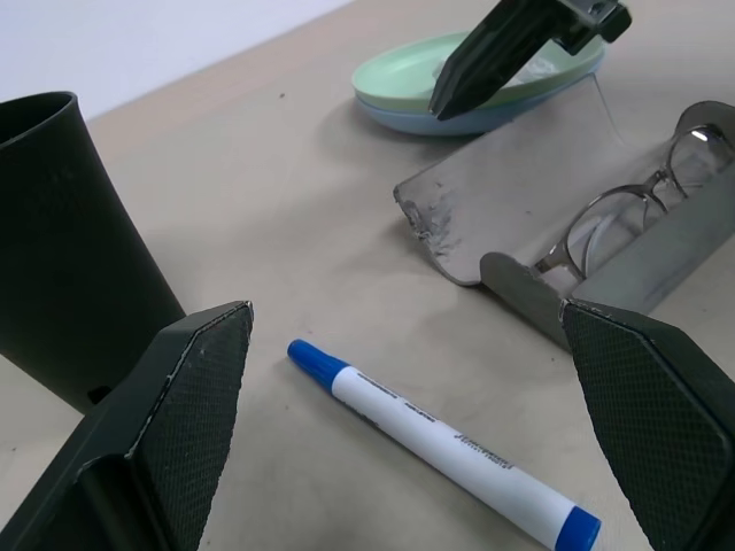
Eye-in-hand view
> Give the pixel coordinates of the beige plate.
Not visible.
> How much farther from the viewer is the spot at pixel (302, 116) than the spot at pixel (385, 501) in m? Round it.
0.25 metres.
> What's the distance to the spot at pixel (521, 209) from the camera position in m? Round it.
0.22 metres.
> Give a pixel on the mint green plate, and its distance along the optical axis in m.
(404, 76), 0.39 metres
